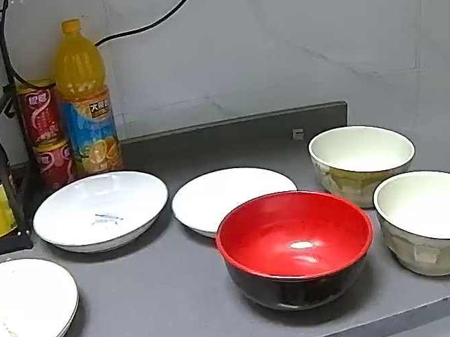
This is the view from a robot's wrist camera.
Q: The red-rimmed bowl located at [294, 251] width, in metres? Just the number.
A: 0.157
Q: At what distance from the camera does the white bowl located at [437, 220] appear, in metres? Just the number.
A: 0.610
